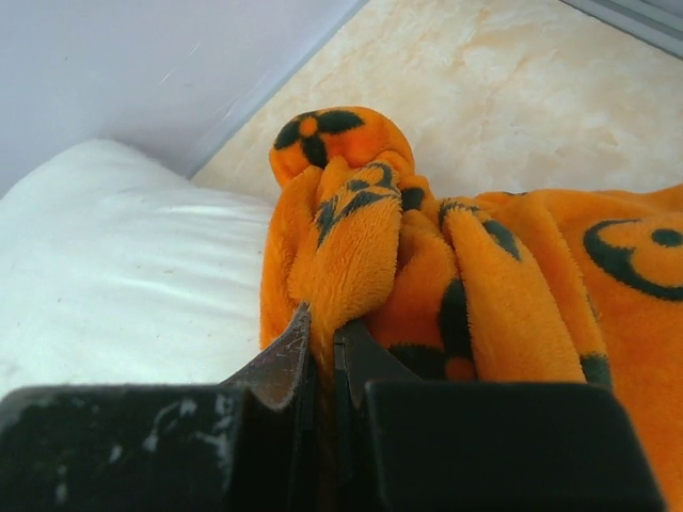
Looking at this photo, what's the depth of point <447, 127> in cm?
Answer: 37.2
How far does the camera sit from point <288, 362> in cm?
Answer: 9.5
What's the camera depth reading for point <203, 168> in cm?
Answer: 52.3
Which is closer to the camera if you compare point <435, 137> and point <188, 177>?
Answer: point <435, 137>
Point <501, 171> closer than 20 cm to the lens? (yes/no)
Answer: No
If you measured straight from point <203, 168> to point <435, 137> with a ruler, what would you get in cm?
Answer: 29.7
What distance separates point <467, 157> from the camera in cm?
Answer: 35.4
